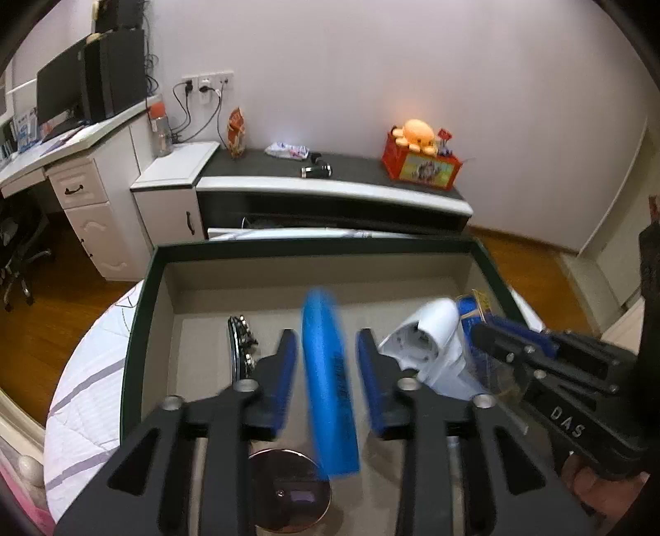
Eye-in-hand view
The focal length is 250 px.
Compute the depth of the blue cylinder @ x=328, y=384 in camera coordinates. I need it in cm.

Approximately 9.2 cm.

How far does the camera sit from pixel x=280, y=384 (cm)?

Approximately 7.9 cm.

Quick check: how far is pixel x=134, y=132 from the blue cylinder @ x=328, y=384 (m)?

Approximately 1.137 m.

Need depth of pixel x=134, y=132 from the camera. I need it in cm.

Approximately 68.8 cm.

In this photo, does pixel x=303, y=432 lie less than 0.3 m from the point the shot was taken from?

Yes.

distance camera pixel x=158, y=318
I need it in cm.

Approximately 15.2 cm.

